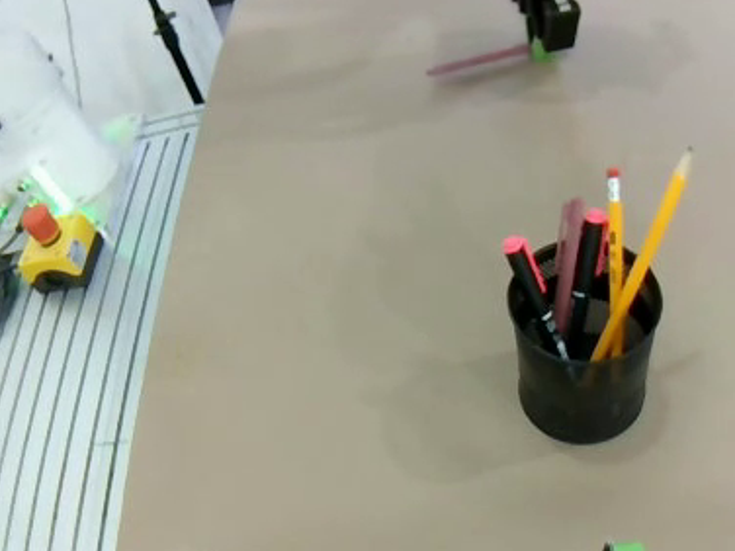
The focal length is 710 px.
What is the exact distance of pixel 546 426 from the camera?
419 millimetres

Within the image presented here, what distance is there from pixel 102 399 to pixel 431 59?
0.486 meters

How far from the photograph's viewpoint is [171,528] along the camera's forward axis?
0.446 meters

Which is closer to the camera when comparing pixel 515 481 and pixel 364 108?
pixel 515 481

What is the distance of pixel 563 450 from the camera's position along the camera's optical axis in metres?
0.416

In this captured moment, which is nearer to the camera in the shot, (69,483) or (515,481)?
(515,481)

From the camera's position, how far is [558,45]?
599mm

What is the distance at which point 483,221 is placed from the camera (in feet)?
1.795

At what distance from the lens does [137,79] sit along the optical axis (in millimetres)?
2103

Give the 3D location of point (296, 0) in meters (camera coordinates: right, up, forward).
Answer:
(-0.090, 0.345, 0.844)

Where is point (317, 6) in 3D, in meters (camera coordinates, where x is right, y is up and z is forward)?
(-0.062, 0.327, 0.821)

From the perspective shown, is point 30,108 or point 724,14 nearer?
point 724,14

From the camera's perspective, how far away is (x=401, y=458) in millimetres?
439

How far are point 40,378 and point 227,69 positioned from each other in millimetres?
408

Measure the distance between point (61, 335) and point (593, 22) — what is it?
2.239 ft

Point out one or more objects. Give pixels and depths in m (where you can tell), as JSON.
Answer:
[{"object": "yellow-orange pencil", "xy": [648, 249], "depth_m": 0.350}, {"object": "pen holder", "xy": [583, 346]}]

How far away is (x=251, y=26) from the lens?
82.9 cm

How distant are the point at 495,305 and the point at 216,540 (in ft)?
0.819
